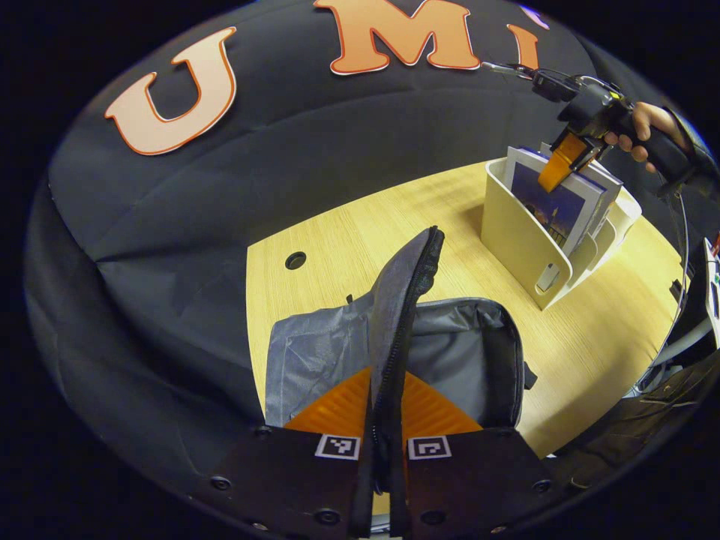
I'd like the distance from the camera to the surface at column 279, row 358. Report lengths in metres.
0.366 metres
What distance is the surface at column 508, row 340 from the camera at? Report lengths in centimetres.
27.6 centimetres
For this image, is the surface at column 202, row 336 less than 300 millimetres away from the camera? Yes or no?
No
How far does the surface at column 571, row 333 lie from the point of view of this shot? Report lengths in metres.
0.282 metres
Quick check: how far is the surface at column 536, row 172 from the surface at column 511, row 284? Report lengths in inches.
9.2 inches
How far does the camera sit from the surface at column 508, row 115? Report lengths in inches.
17.8 inches
